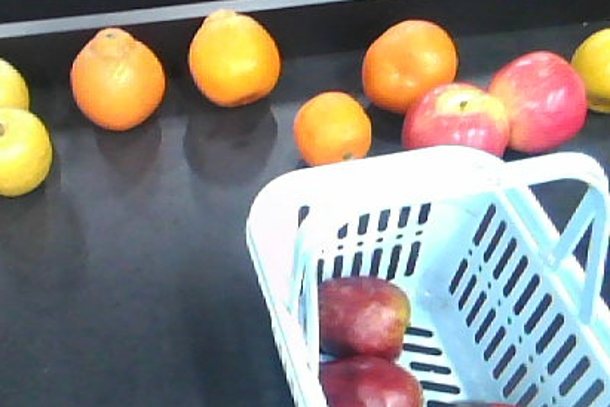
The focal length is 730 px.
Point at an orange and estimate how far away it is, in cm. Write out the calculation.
Pixel: (117, 75)
Endpoints: (83, 47), (151, 115)
Span in pixels = √((151 − 83)² + (115 − 47)²) = 96 px
True span ≈ 9.2 cm
Distance = focal length × true span ÷ span in pixels = 730 × 9.2 ÷ 96 = 70.0 cm
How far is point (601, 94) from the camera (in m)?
0.734
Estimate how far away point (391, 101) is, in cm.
74.4
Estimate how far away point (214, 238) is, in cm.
67.9
